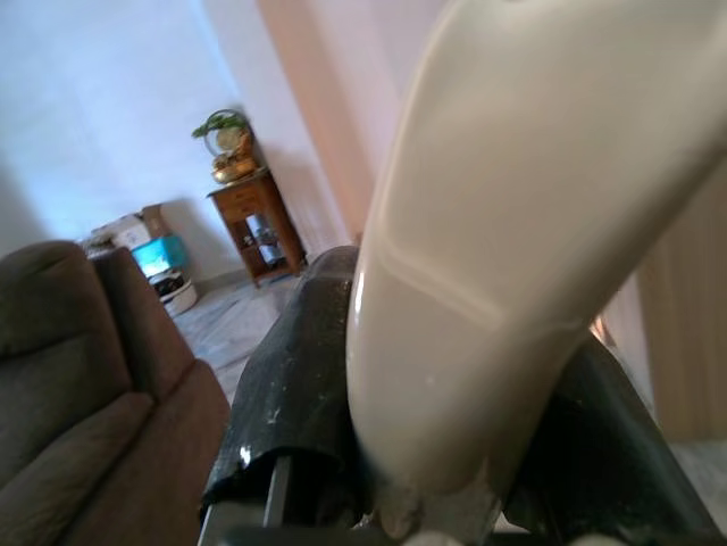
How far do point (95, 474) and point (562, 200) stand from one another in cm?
104.4

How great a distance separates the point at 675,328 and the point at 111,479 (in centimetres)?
112.4

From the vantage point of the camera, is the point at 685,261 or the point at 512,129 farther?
the point at 685,261

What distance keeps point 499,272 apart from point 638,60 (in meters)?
0.03

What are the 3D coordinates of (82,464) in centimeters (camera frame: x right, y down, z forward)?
(-52.7, 37.1, 86.4)

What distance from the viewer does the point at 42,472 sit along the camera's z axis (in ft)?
2.81

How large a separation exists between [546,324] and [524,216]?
0.02 metres

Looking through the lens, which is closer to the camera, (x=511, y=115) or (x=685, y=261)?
(x=511, y=115)

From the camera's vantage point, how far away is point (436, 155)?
0.07 metres

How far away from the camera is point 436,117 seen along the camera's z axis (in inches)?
2.64

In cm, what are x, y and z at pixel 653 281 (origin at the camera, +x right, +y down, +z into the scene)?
(54.0, 2.7, 85.4)

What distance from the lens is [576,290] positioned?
0.06 meters

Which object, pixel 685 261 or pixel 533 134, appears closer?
pixel 533 134

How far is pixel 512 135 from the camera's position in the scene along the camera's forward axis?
6.2 centimetres

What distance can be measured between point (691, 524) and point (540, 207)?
75 mm

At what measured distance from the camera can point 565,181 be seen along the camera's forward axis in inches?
2.39

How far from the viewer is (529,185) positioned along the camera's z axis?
0.06 m

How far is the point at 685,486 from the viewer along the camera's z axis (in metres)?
0.07

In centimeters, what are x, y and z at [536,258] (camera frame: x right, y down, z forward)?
(2.4, -0.1, 6.4)

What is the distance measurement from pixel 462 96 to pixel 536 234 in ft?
0.07

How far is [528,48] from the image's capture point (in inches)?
2.38
